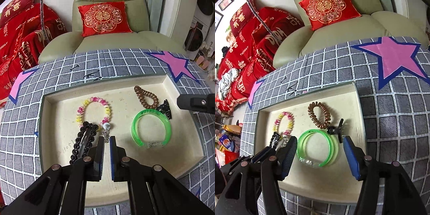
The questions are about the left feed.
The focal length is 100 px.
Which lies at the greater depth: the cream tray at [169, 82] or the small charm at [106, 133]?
The cream tray

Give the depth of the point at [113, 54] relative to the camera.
Approx. 30.1cm

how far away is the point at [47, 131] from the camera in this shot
Approx. 16.6cm

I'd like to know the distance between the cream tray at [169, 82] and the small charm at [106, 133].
Approx. 18.8cm

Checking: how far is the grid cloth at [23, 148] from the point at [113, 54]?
Approx. 36.3cm

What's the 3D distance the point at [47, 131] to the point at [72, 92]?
Approx. 9.3cm

